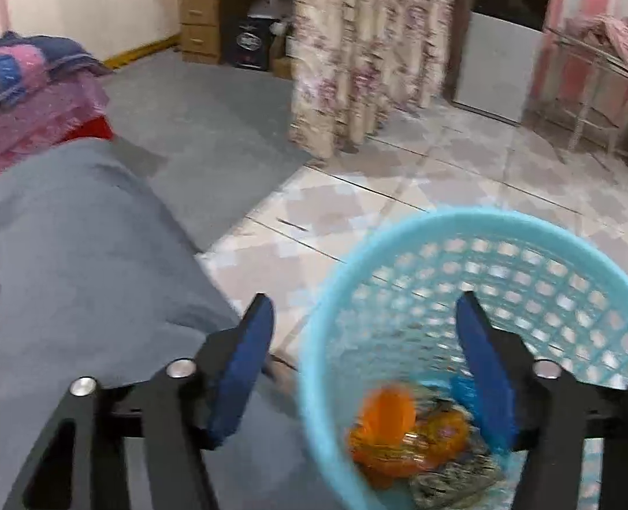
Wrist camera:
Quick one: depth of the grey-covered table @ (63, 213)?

25.6 cm.

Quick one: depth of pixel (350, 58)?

93.3 cm.

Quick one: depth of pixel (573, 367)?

24.6 cm.

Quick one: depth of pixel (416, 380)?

37.0 cm.

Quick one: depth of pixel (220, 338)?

9.4 cm.

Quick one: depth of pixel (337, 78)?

93.9 cm.

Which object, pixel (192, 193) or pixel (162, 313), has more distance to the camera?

Pixel (192, 193).

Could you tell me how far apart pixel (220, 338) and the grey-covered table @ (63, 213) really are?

26.0 cm.

